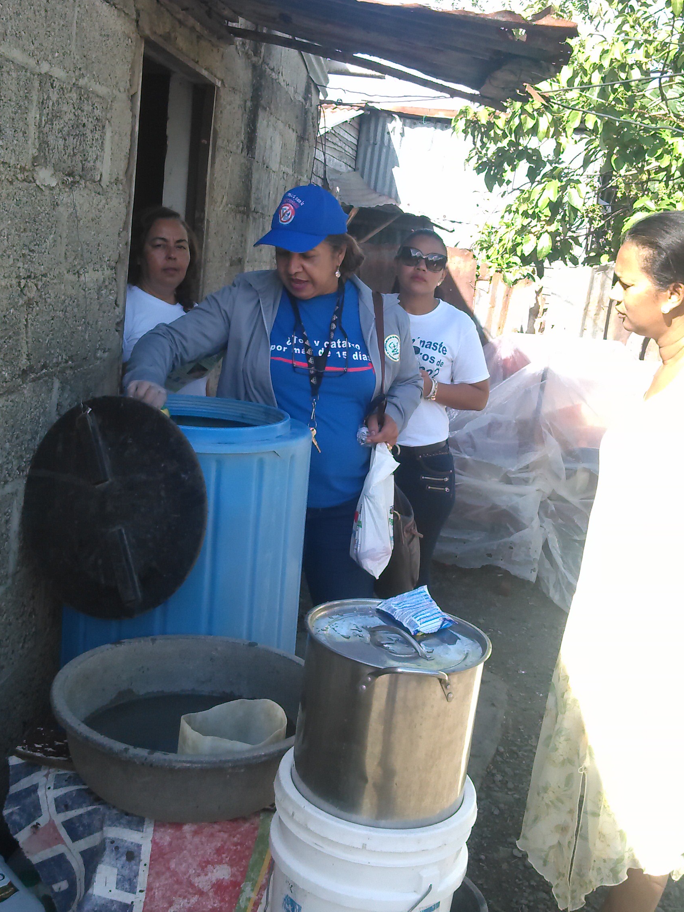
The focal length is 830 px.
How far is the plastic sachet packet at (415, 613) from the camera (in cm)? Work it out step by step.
Edge pixels: (377, 608), (453, 621)
Real span ≈ 16.3 cm
Apparent span = √((453 − 377)² + (621 − 608)²) = 77 px
Depth = focal length × real span / apparent span = 830 × 16.3 / 77 = 175.7 cm
